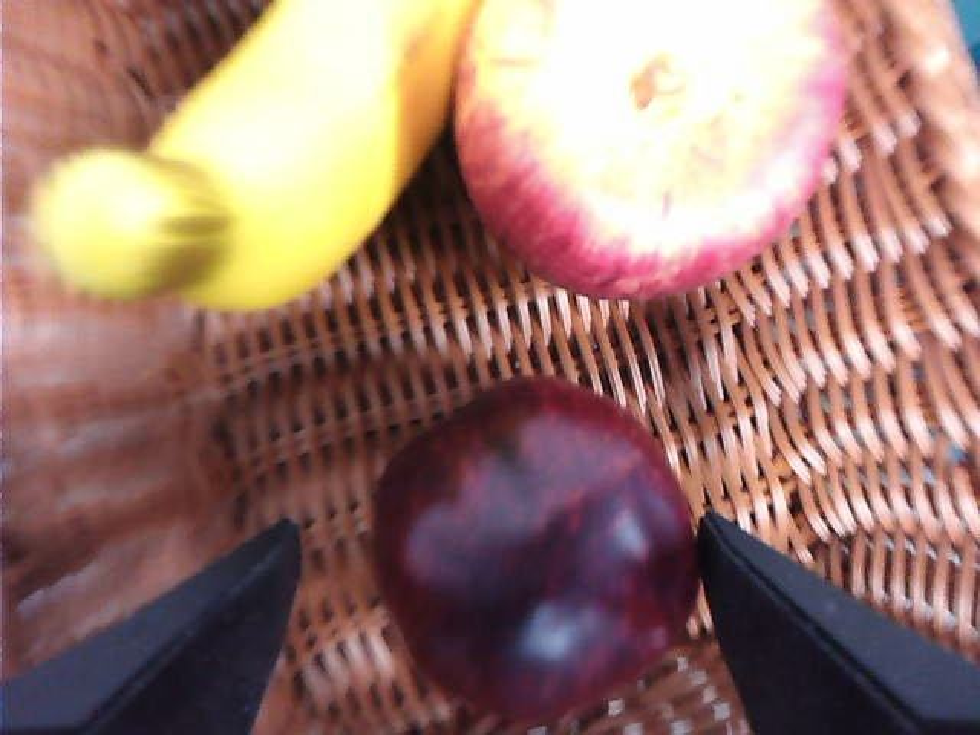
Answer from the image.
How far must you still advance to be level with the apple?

Estimated 1.5 cm.

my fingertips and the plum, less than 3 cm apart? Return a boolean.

True

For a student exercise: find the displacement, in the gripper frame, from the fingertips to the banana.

Move the gripper 3.8 cm left, 6.2 cm up and 0.1 cm back.

